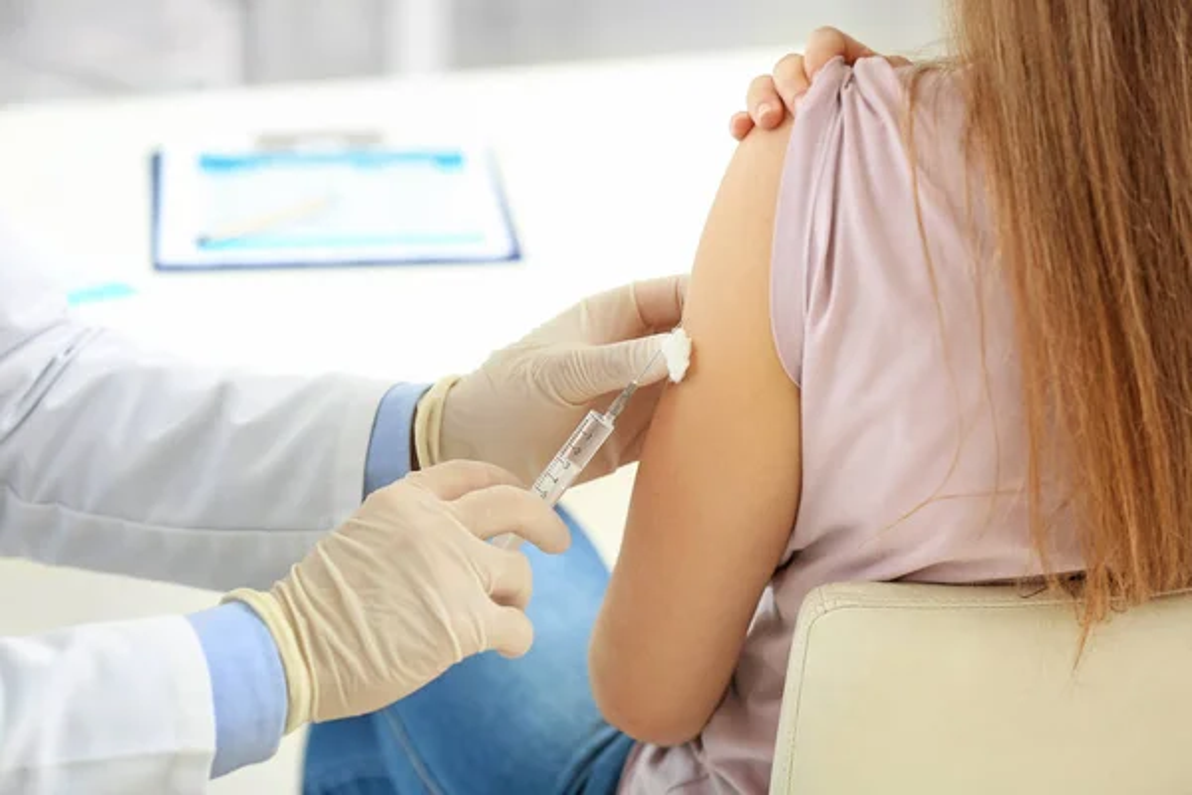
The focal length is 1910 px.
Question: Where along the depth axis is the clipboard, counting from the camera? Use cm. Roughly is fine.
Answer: 162 centimetres

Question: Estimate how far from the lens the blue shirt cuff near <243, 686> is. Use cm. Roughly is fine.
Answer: 94 centimetres

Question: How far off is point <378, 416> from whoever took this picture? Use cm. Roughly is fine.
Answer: 121 centimetres

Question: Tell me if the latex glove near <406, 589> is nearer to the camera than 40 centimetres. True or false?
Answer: false

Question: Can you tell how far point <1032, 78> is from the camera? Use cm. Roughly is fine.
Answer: 89 centimetres

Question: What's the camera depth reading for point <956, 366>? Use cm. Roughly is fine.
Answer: 93 centimetres

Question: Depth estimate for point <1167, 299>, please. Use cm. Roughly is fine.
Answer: 89 centimetres

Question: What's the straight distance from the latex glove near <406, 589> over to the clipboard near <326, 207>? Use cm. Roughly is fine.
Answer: 69 centimetres

